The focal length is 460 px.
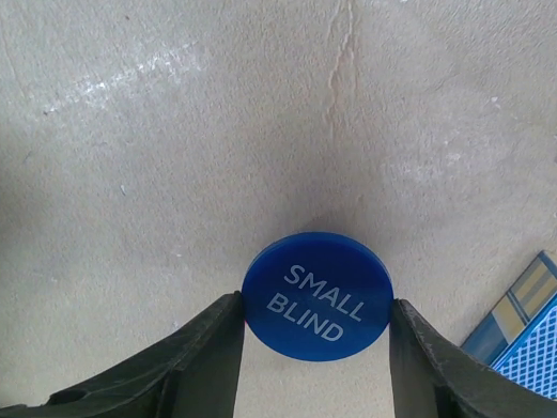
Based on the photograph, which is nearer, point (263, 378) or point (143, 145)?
point (143, 145)

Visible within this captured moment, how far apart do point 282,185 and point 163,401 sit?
89mm

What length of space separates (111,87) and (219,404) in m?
0.094

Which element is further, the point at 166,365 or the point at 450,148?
the point at 450,148

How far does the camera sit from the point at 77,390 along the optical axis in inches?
3.18

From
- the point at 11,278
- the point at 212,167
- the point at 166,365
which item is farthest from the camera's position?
the point at 11,278

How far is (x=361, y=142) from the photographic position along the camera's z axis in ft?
0.477

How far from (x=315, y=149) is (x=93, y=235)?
0.268 ft

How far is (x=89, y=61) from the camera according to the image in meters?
0.140

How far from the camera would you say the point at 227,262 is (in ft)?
0.553

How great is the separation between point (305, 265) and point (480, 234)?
6.7cm

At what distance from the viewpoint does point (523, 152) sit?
0.469ft

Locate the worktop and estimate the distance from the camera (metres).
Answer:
[203,98], 0.142 metres

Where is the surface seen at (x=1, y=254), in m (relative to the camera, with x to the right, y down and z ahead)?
(-0.095, 0.016, 0.172)

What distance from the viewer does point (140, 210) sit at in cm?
16.0

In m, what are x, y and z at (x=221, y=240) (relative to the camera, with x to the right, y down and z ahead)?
(-0.019, 0.011, 0.164)

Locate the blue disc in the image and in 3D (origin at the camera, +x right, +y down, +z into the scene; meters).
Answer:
(316, 296), at (0.012, 0.027, 0.143)

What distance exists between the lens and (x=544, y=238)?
0.157 meters

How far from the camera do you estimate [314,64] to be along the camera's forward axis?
136mm
